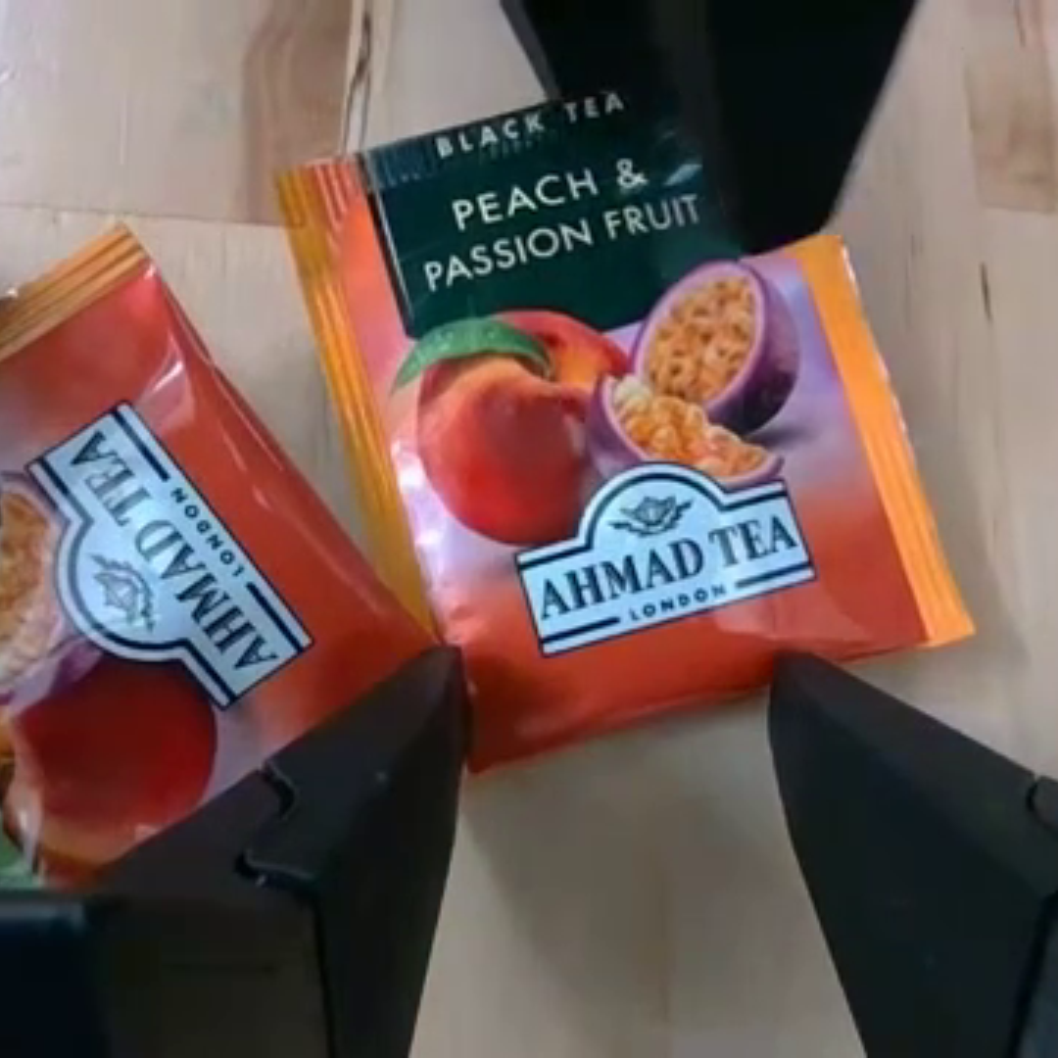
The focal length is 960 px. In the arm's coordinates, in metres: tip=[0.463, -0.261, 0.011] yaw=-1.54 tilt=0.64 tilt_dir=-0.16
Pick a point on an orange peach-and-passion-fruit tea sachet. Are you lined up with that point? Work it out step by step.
Orange peach-and-passion-fruit tea sachet: at (627, 442)
Going straight down, the gripper lands at: (633, 703)
Offset right in the picture ~ -0.002 m
Offset up in the picture ~ 0.027 m
Picture right, in the arm's axes = (cos(yaw), sin(yaw)) = (cos(-1.54), sin(-1.54)) = (0.031, -1.000)
Picture up, in the arm's axes = (-sin(yaw), cos(yaw)) = (1.000, 0.031)
Move = offset right * picture right + offset up * picture up = -0.002 * (0.031, -1.000) + 0.027 * (1.000, 0.031) = (0.027, 0.003) m
Target = tip + move = (0.463, -0.261) + (0.027, 0.003) = (0.490, -0.258) m
Length of the move = sqrt(0.027**2 + 0.003**2) = 0.027 m
Lined up (within 0.02 m)? 0.027 >= 0.02, so no
